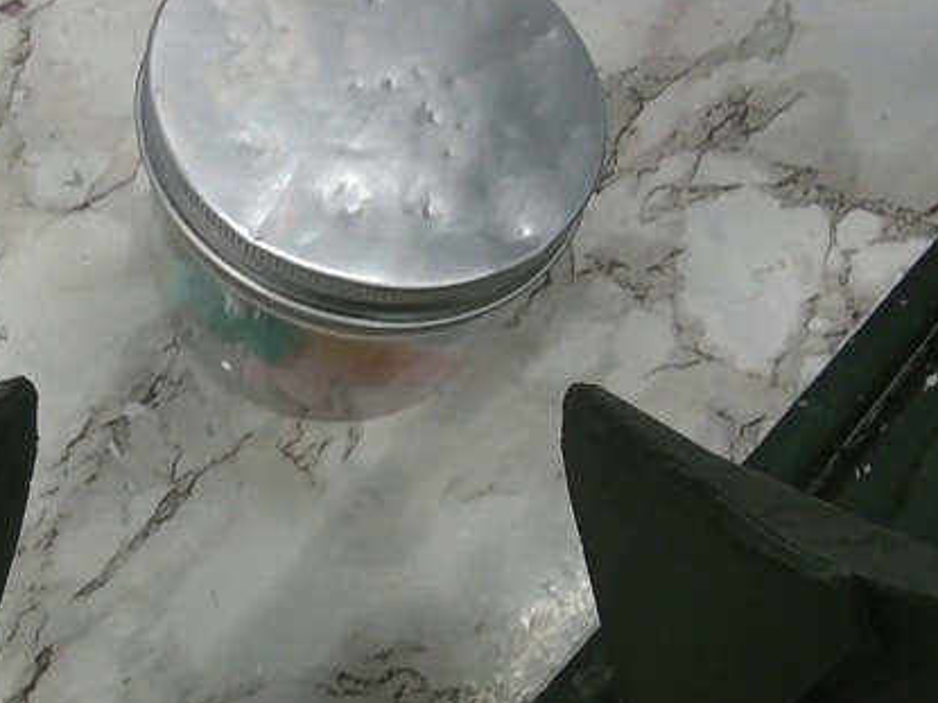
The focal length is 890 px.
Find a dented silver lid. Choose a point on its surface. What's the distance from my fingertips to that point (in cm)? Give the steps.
Where the fingertips would meet: at (297, 406), depth ≈ 14.9 cm
Dented silver lid: at (371, 111), depth ≈ 15.0 cm
Forward = object depth − fingertip depth = 15.0 − 14.9 = 0.1 cm
Right of the fingertips ≈ 1.3 cm
Down from the fingertips ≈ -5.0 cm
Straight-line distance = √(forward² + right² + down²) = √(0.1² + 1.3² + (-5.0)²) = 5.2 cm
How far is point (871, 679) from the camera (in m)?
0.064
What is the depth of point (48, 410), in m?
0.188
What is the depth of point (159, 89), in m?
0.146
